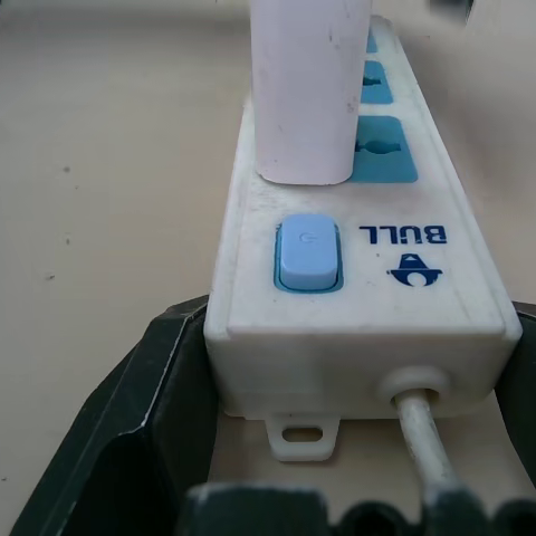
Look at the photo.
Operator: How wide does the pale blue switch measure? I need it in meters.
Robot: About 0.010 meters.
